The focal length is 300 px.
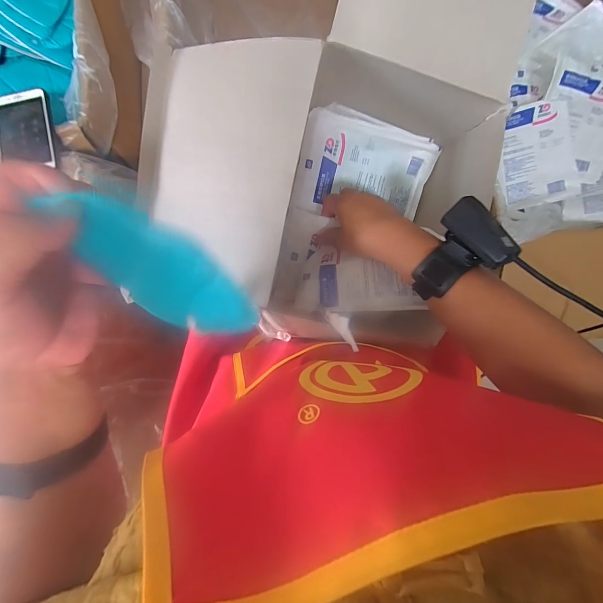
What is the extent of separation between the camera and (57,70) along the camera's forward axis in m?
0.55

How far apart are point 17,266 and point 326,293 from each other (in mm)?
289

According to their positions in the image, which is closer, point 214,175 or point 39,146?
point 214,175

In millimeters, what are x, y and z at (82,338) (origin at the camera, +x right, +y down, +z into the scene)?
(-140, 24, 192)

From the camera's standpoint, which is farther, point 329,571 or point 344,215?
point 344,215

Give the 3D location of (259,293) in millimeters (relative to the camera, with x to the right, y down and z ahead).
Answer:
(-43, -9, 309)

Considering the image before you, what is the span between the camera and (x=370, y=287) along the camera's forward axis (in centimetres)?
36.3

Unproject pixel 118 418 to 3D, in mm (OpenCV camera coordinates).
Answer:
(-257, 164, 422)

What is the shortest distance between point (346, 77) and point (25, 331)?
1.354ft

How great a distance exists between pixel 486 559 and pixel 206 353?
34.3cm

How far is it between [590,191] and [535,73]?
24.0 cm

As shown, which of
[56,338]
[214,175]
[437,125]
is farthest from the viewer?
[437,125]

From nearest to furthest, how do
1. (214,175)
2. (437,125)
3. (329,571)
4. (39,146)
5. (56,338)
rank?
(329,571) → (56,338) → (214,175) → (437,125) → (39,146)

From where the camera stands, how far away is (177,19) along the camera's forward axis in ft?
1.61

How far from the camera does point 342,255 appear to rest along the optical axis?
38.9 centimetres

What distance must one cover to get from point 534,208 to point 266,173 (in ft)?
1.65

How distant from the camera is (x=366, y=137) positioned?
411 millimetres

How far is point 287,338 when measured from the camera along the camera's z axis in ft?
1.18

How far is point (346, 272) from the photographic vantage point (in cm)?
37.6

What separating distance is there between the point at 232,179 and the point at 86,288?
0.18 meters

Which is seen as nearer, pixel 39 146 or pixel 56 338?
pixel 56 338

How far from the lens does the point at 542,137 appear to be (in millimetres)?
505

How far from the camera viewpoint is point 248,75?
12.03 inches
